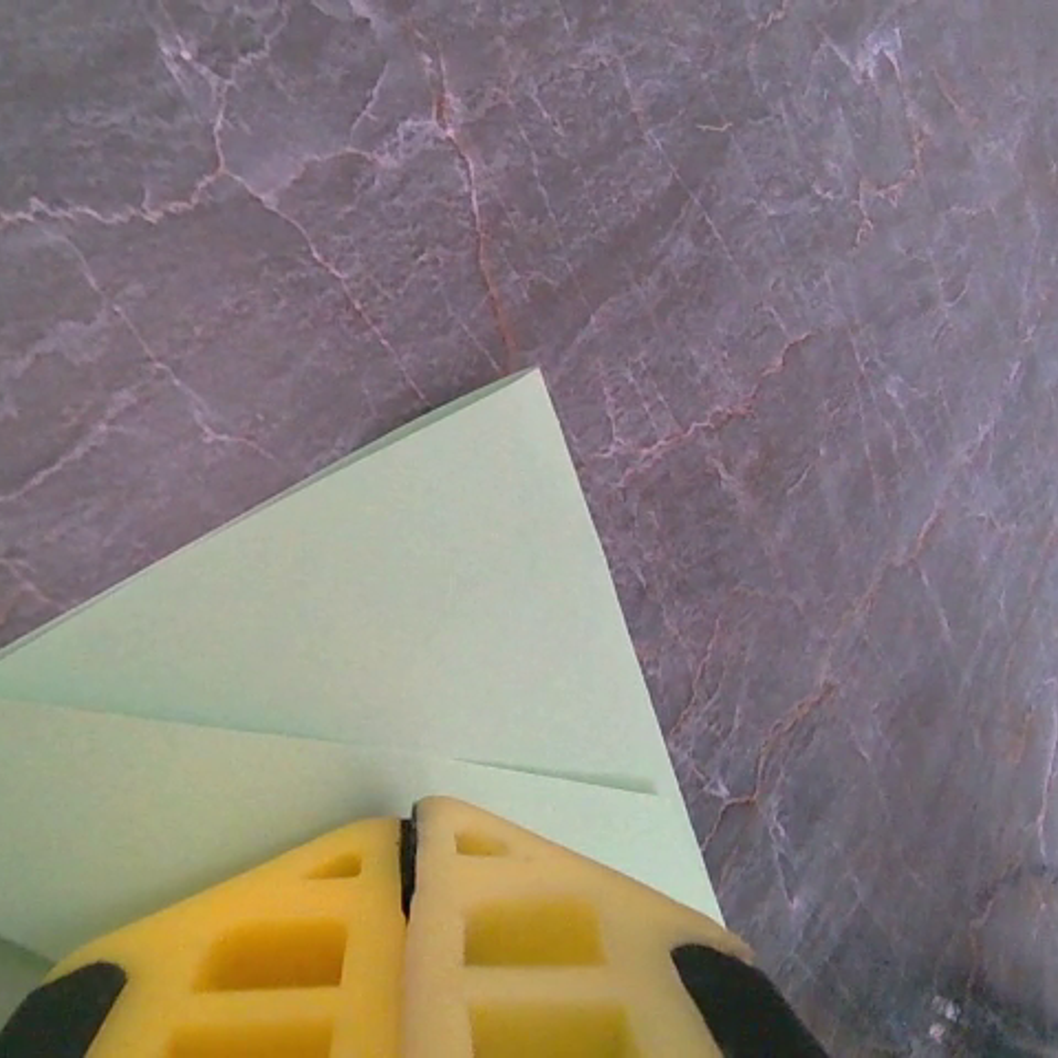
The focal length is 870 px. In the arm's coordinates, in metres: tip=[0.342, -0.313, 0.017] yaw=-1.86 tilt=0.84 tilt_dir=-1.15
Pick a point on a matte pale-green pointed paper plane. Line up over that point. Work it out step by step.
Matte pale-green pointed paper plane: at (382, 640)
Spot straight below the gripper: (400, 843)
Gap right in the image: about -0.003 m
Gap up in the image: about 0.023 m
Image right, in the arm's axes = (cos(yaw), sin(yaw)) = (cos(-1.86), sin(-1.86)) = (-0.285, -0.958)
Image up, in the arm's axes = (-sin(yaw), cos(yaw)) = (0.958, -0.285)
Move = gap right * image right + gap up * image up = -0.003 * (-0.285, -0.958) + 0.023 * (0.958, -0.285) = (0.023, -0.004) m
Target = tip + move = (0.342, -0.313) + (0.023, -0.004) = (0.365, -0.317) m
Length of the move = sqrt(0.023^2 + (-0.004)^2) = 0.023 m
Already lined up (within 0.02 m)? 0.023 >= 0.02, so no
